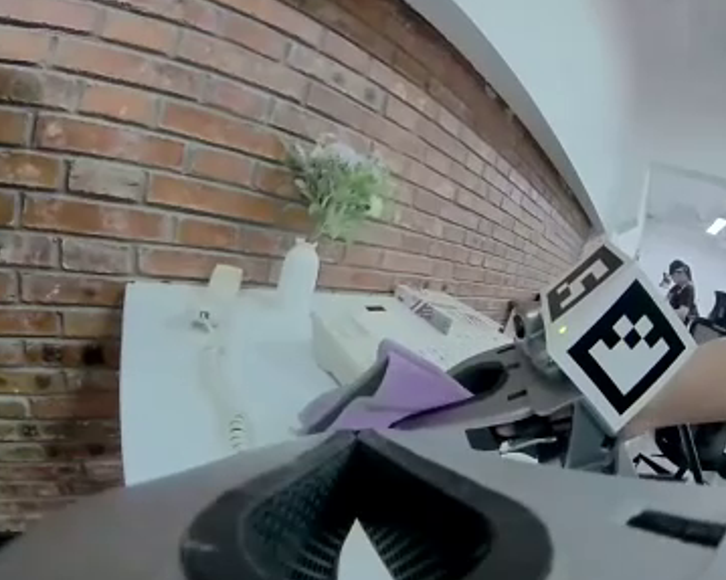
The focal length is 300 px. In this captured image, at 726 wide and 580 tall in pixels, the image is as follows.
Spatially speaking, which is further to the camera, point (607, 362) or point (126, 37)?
point (126, 37)

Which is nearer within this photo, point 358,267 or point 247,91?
point 247,91

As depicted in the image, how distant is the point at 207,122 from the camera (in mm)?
423

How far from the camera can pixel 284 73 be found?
0.469m

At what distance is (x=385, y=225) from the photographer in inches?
29.65

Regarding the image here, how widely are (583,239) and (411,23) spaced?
2.348m

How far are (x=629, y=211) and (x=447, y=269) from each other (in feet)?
7.359

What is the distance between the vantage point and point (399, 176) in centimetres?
72.8

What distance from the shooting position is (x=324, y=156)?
1.540ft

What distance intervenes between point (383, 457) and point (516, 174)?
1.290 meters

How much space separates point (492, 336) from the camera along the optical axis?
27.70 inches

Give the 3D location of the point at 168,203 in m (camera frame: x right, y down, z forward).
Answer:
(-0.314, -0.141, 0.432)

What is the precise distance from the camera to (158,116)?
0.374 meters

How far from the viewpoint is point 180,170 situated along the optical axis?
0.426 metres

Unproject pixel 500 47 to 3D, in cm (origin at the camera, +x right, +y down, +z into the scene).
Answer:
(34.3, -59.1, 59.6)

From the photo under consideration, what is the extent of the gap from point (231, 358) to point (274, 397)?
7.7 cm

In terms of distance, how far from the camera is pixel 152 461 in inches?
6.64

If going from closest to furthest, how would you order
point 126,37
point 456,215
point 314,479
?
point 314,479, point 126,37, point 456,215

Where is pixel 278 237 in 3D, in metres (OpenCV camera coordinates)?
(-0.167, -0.104, 0.581)

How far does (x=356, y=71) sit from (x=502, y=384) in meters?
0.641

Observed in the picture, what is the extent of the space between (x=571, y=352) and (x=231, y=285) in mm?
467

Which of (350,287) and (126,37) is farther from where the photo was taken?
(350,287)

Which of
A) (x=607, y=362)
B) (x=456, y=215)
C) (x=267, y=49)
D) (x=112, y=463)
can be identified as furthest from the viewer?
(x=456, y=215)
